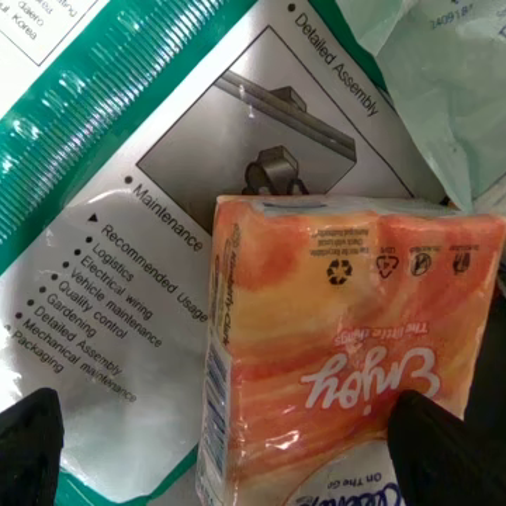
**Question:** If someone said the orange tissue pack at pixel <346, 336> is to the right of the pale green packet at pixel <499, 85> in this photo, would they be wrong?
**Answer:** yes

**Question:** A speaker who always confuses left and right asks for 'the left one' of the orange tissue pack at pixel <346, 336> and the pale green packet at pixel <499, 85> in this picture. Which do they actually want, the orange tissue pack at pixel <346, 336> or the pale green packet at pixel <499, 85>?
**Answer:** the pale green packet

